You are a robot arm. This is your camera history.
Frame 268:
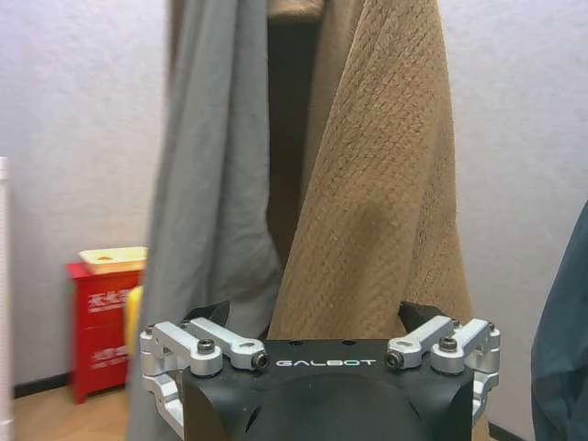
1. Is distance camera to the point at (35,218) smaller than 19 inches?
No.
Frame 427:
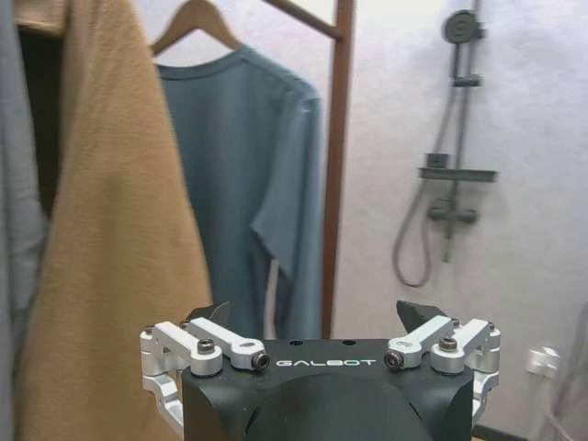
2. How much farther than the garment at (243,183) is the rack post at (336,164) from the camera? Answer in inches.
14.0 inches.
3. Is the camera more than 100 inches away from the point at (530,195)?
No.
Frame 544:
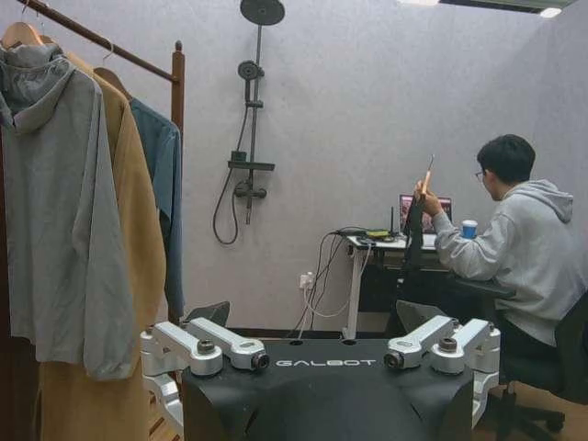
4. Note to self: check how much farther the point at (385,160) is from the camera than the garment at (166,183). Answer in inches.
47.1 inches.
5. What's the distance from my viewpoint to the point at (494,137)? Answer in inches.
88.8 inches.
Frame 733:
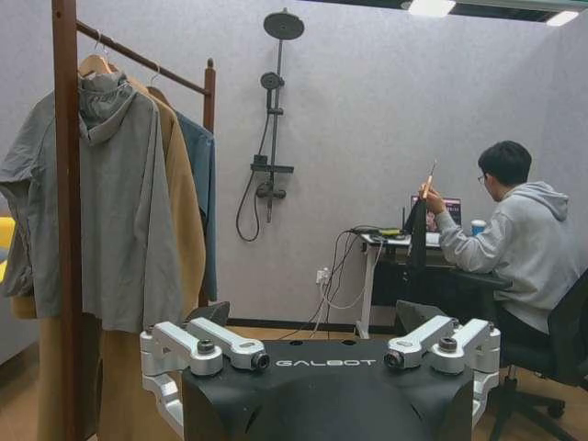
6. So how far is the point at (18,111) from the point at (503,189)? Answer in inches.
110.9 inches.
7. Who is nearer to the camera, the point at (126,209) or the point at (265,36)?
The point at (126,209).
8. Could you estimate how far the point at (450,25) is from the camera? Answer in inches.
90.4 inches.
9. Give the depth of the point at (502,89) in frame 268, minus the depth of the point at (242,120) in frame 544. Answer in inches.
-44.6 inches.
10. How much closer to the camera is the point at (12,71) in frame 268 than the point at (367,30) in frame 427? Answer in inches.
19.0 inches.
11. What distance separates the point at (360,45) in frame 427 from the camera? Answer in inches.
61.3 inches.
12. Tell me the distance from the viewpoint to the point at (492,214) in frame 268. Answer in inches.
42.1 inches.
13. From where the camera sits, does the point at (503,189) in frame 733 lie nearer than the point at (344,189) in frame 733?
Yes.
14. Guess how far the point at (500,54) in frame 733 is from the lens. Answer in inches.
91.7 inches.
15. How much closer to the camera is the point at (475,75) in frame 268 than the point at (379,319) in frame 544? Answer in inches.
47.8 inches.
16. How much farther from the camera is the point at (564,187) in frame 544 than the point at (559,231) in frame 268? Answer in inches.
41.8 inches.
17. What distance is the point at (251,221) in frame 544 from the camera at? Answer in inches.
88.6 inches.
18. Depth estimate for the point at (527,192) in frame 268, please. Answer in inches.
39.9 inches.
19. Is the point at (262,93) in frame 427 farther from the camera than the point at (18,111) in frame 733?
No.
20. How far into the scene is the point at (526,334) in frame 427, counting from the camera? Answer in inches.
55.6 inches.
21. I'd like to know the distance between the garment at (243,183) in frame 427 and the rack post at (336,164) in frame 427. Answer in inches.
16.1 inches.
